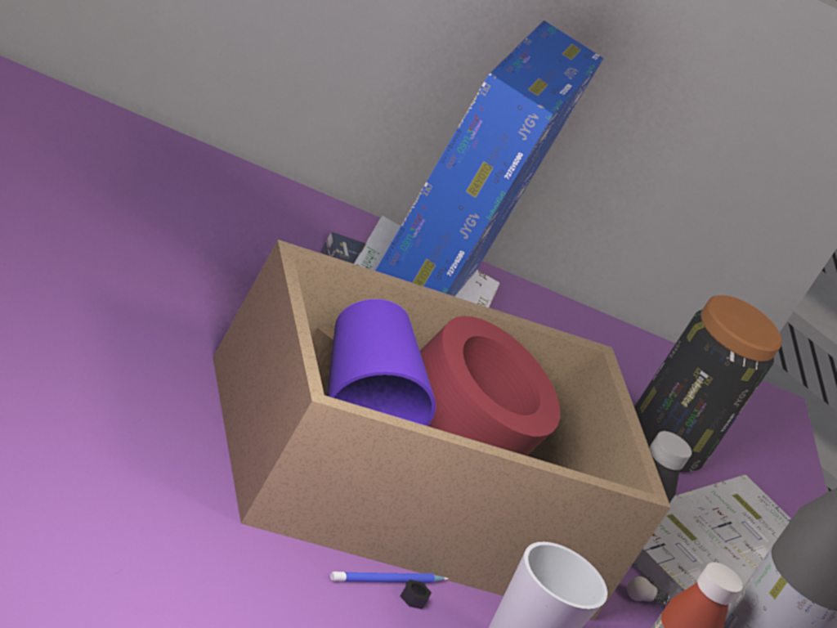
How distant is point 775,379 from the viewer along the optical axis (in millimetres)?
3528

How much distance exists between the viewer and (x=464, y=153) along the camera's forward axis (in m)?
2.12

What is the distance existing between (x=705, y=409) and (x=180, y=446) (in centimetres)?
50.2

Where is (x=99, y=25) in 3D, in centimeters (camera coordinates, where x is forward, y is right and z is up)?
(250.9, -29.6, 26.7)

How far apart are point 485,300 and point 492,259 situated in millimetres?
353

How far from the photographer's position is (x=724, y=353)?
225.9cm

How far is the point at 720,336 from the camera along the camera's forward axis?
225.8 centimetres

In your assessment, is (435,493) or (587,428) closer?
(435,493)

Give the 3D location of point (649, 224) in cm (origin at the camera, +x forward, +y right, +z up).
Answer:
(263.2, 22.4, 8.7)

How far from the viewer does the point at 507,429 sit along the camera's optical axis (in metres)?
2.02

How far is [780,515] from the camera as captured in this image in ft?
7.59

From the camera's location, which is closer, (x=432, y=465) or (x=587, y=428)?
(x=432, y=465)

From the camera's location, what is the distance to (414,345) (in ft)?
6.55

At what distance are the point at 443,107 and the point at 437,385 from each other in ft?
1.93

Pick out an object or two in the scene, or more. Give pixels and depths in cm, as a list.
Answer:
- jar (709, 375): 226.9 cm
- cup (380, 362): 195.7 cm

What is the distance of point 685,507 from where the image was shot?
2.25 metres

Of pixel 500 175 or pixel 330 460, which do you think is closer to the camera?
pixel 330 460

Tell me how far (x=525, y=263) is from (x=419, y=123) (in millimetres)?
188
